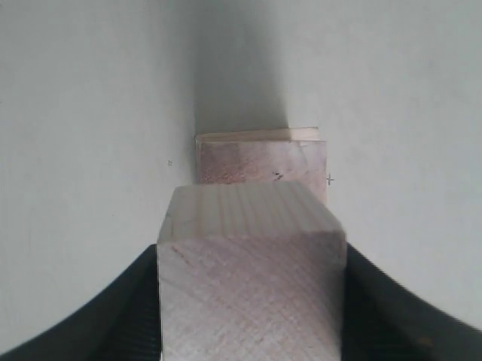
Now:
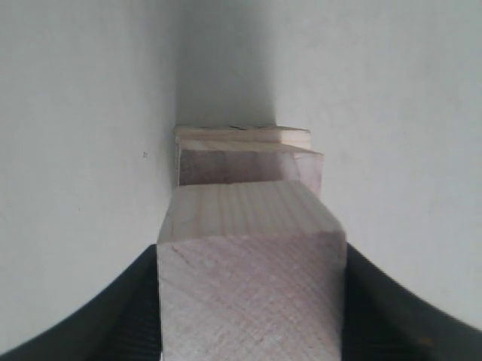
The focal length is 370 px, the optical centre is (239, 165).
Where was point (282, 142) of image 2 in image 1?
[292, 138]
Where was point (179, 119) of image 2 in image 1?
[199, 128]
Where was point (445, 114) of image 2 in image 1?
[451, 107]
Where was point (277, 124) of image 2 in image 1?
[289, 127]
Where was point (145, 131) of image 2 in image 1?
[169, 141]
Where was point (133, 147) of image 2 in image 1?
[159, 156]
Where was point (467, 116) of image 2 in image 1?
[473, 108]
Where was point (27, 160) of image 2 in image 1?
[66, 174]
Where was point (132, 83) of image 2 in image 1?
[155, 99]
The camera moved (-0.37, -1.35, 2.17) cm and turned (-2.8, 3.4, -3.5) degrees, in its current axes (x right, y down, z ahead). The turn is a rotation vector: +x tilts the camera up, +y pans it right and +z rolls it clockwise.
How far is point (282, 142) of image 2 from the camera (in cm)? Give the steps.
Match in image 1: (292, 138)
Lens distortion: small
Corrected for the turn = (292, 138) rotated by (2.8, -3.4, 3.5) degrees = (272, 123)
Disparity in y = 123 - 142 = -19 px
Pixels from centre = 123 - 165 = -42 px
Depth = (focal length × move down - pixels from centre × move ahead) / disparity = (370 × (-1.35) - (-42) × 2.17) / (-19) = (-499.5 - (-91.14)) / (-19) = -408.36 / (-19) = 21.5 cm
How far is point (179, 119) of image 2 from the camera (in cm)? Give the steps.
Match in image 1: (199, 128)
Lens distortion: small
Corrected for the turn = (199, 128) rotated by (2.8, -3.4, 3.5) degrees = (179, 106)
Disparity in y = 106 - 119 = -13 px
Pixels from centre = 106 - 165 = -59 px
Depth = (focal length × move down - pixels from centre × move ahead) / disparity = (370 × (-1.35) - (-59) × 2.17) / (-13) = (-499.5 - (-128.03)) / (-13) = -371.47 / (-13) = 28.6 cm
